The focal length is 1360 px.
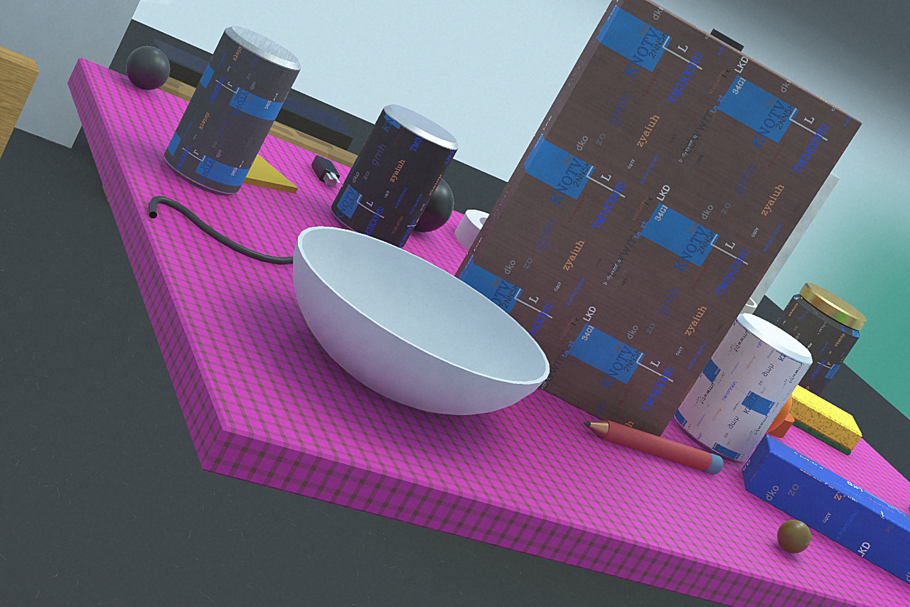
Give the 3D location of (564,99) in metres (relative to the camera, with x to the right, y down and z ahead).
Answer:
(0.082, -0.152, 1.016)

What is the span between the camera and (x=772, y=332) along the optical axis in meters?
1.15

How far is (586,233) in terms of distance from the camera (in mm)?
1034

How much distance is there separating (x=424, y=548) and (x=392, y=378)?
6.325 ft

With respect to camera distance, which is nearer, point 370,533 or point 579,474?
point 579,474

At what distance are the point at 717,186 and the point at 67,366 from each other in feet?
6.17

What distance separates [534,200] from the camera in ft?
3.37

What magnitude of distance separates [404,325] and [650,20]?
284 millimetres

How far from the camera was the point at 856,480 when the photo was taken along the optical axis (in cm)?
132.2

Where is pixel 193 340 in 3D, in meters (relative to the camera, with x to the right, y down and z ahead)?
(-0.157, 0.022, 0.816)

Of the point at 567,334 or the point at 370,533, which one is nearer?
the point at 567,334

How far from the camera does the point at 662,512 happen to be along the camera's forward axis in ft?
3.17

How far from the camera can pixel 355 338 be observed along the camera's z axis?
0.84m

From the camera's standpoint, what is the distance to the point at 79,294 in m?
2.95

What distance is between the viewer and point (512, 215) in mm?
1030

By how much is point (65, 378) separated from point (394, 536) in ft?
2.32

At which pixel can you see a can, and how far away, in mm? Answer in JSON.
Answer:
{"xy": [232, 111], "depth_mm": 1059}

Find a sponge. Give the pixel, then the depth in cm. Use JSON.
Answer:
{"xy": [824, 421], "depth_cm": 138.3}

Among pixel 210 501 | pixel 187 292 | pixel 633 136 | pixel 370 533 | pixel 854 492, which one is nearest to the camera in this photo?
pixel 187 292
